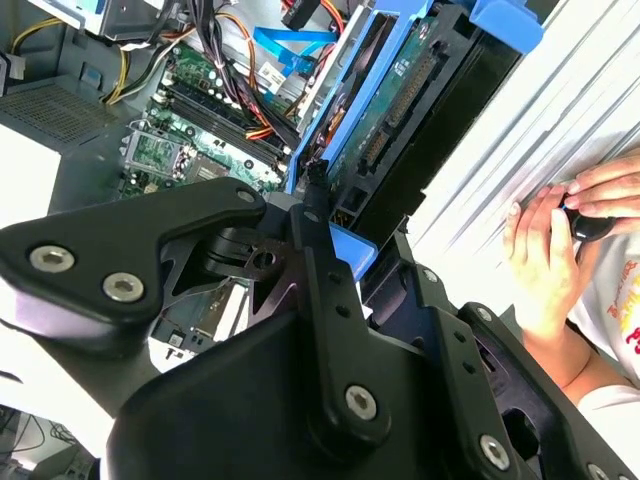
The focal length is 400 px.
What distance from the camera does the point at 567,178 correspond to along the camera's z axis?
1.538 ft

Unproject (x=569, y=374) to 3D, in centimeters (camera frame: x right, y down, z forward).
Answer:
(39.5, 21.5, 61.7)

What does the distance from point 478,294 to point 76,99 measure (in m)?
0.544

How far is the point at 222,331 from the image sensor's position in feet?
1.544

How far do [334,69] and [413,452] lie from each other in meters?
0.271

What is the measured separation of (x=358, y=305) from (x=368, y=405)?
26mm

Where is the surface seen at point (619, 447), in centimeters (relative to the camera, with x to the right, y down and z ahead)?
(43.9, 30.5, 57.2)

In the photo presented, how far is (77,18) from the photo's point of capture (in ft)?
0.867

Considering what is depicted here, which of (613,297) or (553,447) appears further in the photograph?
(613,297)

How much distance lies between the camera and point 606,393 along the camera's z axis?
0.584 meters

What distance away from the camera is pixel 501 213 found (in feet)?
1.627

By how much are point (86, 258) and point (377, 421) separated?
0.056 meters

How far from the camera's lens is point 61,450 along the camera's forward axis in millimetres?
2064

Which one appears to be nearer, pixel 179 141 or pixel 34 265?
pixel 34 265

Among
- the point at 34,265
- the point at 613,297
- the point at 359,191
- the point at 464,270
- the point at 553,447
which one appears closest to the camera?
the point at 34,265

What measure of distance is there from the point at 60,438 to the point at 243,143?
2316mm

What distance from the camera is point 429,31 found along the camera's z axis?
0.359 feet

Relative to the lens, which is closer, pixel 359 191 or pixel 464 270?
pixel 359 191

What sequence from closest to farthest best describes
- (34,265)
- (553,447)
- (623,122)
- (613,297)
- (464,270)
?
(34,265) → (553,447) → (623,122) → (464,270) → (613,297)

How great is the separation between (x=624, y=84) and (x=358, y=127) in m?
0.432

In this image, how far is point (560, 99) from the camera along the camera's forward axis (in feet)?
1.398

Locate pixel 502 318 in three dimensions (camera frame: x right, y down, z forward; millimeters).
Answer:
(267, 117, 573)

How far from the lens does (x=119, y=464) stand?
48 millimetres
